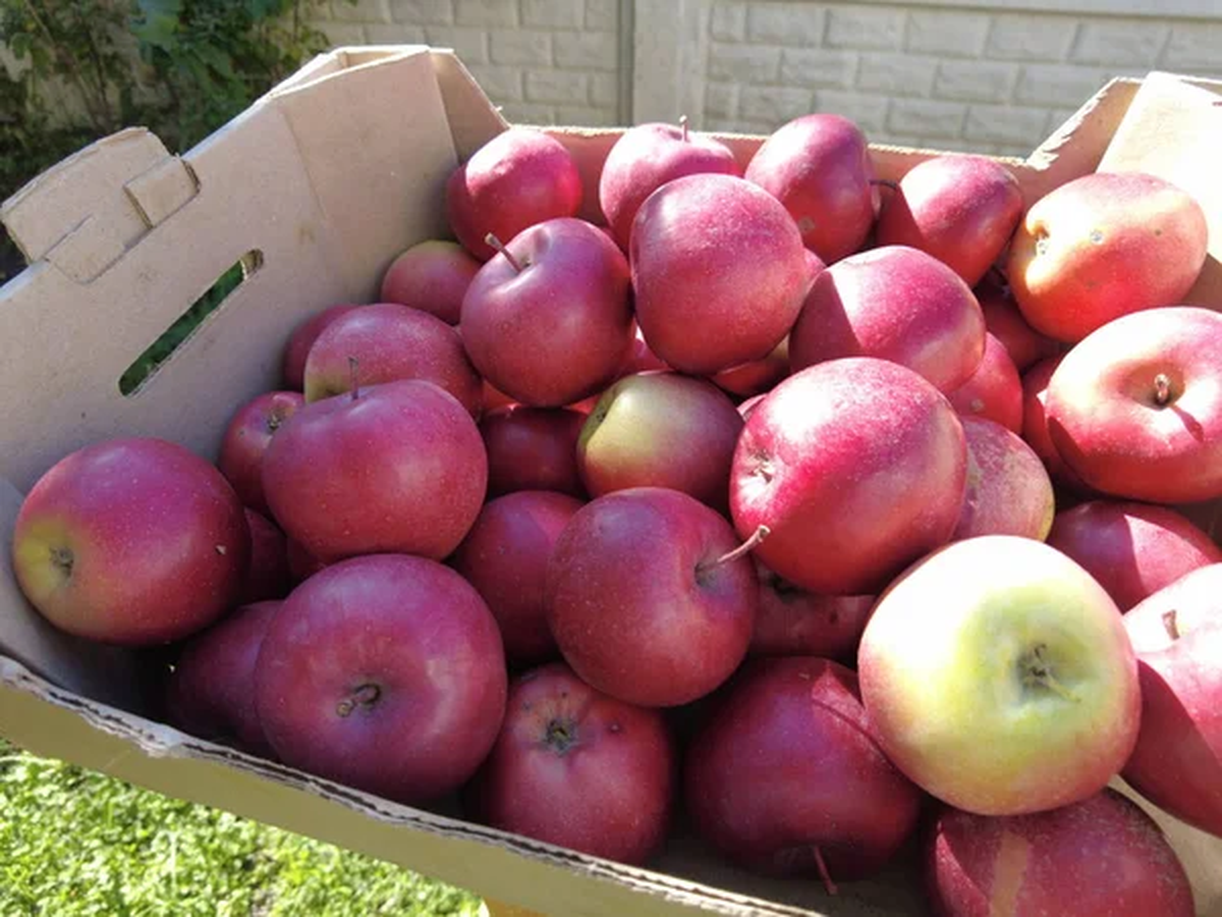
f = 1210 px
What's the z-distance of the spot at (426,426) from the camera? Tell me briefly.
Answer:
Estimated at 38.6 centimetres.
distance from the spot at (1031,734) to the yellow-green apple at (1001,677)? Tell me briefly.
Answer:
~1.6 centimetres
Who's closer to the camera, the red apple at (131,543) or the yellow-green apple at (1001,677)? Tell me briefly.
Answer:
The yellow-green apple, it seems.
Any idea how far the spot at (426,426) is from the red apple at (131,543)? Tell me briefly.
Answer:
Roughly 9.8 centimetres.
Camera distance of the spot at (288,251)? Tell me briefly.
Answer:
51.7 centimetres from the camera.
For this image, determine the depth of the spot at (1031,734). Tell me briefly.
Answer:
31.3 centimetres or so.
